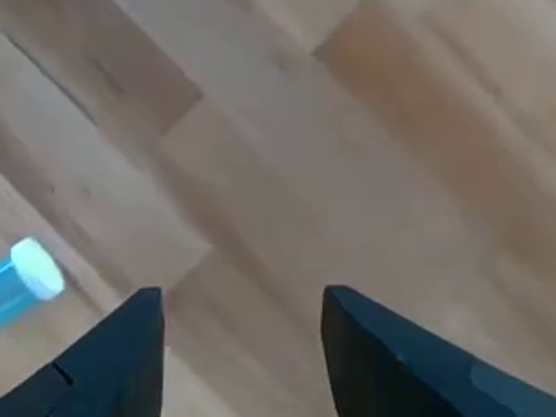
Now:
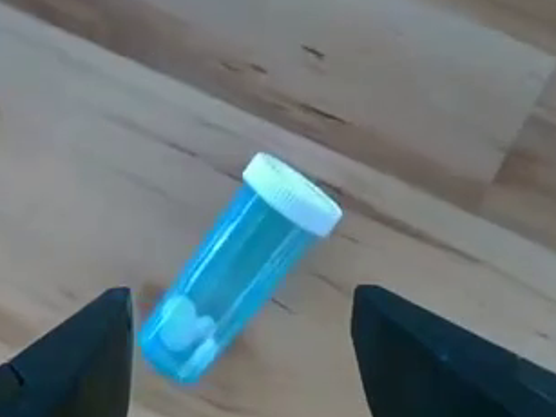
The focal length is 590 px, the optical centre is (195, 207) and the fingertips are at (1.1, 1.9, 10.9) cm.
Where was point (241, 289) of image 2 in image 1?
out of view
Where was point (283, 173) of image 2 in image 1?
[38, 254]
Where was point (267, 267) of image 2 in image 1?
[5, 306]
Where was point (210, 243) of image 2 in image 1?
out of view
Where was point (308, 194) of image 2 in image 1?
[46, 272]
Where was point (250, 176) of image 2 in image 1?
[15, 249]
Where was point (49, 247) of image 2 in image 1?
out of view
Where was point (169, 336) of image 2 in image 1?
out of view
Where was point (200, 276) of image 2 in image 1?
out of view
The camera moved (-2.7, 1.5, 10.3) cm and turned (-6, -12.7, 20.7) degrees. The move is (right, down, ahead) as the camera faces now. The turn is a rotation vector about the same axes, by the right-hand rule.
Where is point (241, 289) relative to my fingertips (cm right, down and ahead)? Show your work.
In image 1: out of view, so can't triangulate
Depth ≈ 15.6 cm
Right of the camera = (x - centre x) * depth / focal length = (241 - 195) * 15.6 / 590 = 1.2 cm
Down from the camera = (y - centre y) * depth / focal length = (289 - 207) * 15.6 / 590 = 2.2 cm
Offset = (right, down, depth) - fingertips = (1.2, 2.2, 15.6) - (1.1, 1.9, 10.9) = (0.1, 0.3, 4.7) cm
Would the fingertips close on that exact spot? no
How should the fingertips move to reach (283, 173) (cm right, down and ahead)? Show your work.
In image 1: (38, 254)
Lens distortion: small
With the camera's turn undone = (38, 254) rotated by (6, 12.7, -20.7) degrees = (185, 220)
Parallax in x = 185 - 283 = -98 px
Pixels from centre = 185 - 195 = -10 px
Depth = (focal length * move right - pixels from centre * move ahead) / parallax = (590 * (-2.7) - (-10) * 10.3) / (-98) = (-1593 - (-103)) / (-98) = -1490 / (-98) = 15.2 cm
Right of the camera = (x - centre x) * depth / focal length = (283 - 195) * 15.2 / 590 = 2.3 cm
Down from the camera = (y - centre y) * depth / focal length = (173 - 207) * 15.2 / 590 = -0.9 cm
Offset = (right, down, depth) - fingertips = (2.3, -0.9, 15.2) - (1.1, 1.9, 10.9) = (1.2, -2.8, 4.3) cm
Would the fingertips close on that exact spot? no
